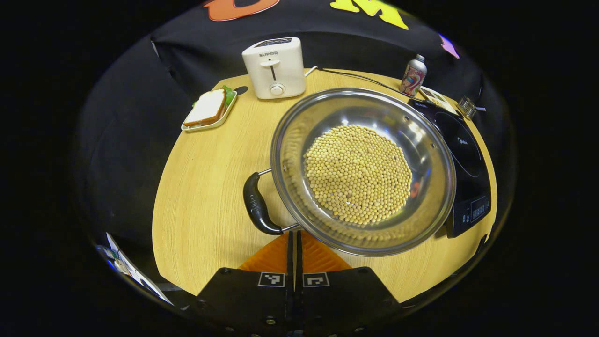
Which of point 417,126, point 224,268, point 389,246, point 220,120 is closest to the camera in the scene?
point 224,268

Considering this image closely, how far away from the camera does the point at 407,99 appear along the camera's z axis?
31.8cm

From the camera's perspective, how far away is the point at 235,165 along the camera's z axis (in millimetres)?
243

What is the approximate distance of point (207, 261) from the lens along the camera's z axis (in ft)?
0.53

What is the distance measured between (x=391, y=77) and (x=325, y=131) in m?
0.49

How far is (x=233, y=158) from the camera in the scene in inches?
9.86

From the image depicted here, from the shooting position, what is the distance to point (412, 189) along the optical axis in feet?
0.63

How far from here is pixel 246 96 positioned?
0.35 m

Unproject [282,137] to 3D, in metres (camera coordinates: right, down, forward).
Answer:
(-0.021, -0.047, 0.184)

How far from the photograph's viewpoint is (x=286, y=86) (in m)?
0.28

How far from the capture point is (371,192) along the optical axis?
8.02 inches

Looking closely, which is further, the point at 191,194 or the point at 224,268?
the point at 191,194

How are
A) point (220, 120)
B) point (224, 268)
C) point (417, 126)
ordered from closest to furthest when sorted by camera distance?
1. point (224, 268)
2. point (417, 126)
3. point (220, 120)

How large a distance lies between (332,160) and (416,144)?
0.16 m

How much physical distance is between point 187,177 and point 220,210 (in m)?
0.12

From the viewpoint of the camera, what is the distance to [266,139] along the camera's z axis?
0.27 meters

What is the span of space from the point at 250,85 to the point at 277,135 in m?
0.35

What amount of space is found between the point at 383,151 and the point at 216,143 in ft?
1.06

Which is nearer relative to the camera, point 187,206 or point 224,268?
point 224,268

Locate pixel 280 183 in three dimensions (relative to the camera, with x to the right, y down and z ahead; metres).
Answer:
(-0.020, 0.015, 0.153)

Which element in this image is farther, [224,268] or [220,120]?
[220,120]

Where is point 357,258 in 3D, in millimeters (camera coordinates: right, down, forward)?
(80, 136, 160)

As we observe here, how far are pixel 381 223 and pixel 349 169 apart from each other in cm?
10.5
